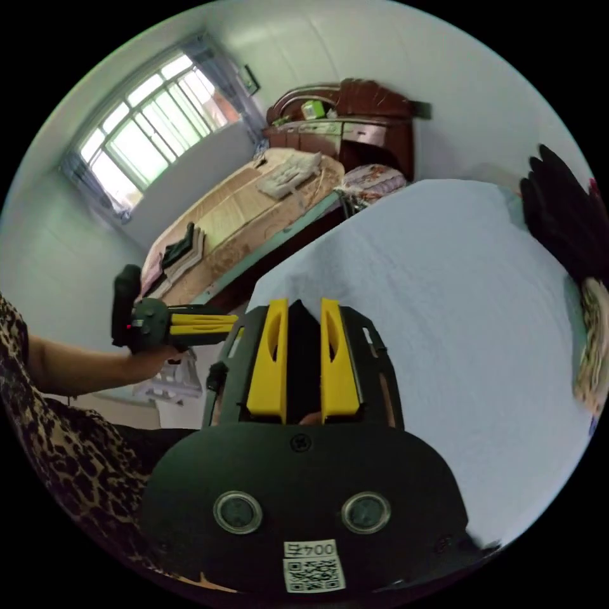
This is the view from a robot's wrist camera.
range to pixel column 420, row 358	24 centimetres
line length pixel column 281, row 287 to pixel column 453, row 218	46 centimetres
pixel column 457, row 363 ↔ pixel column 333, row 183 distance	144 centimetres
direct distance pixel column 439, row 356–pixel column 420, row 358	3 centimetres
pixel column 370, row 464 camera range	4 centimetres
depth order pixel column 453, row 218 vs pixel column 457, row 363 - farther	Pixel column 453, row 218
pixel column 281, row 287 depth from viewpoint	40 centimetres
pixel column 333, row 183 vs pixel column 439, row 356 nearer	Pixel column 439, row 356
